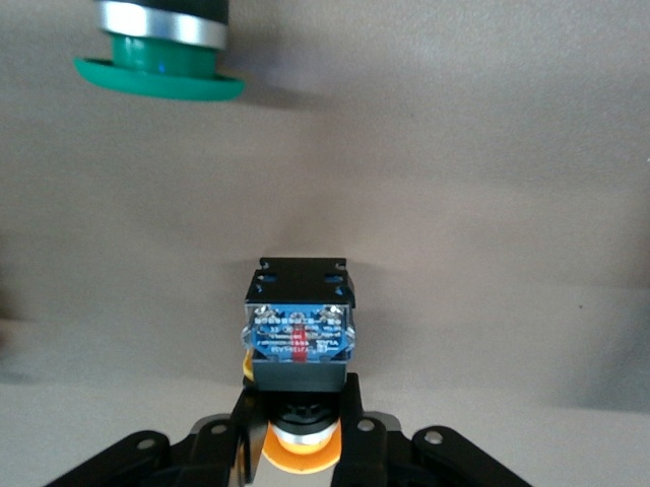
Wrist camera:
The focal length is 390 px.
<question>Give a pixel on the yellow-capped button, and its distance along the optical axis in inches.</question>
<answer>(299, 330), 5.1 in</answer>
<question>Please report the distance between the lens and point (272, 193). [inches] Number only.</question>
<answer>5.3</answer>
